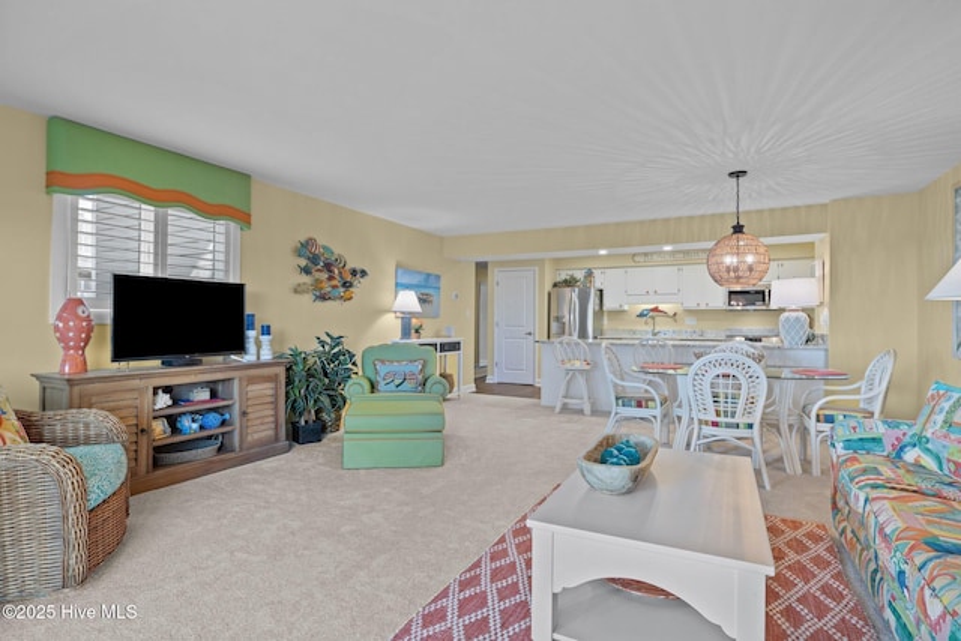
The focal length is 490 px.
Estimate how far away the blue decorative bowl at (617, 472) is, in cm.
184.4
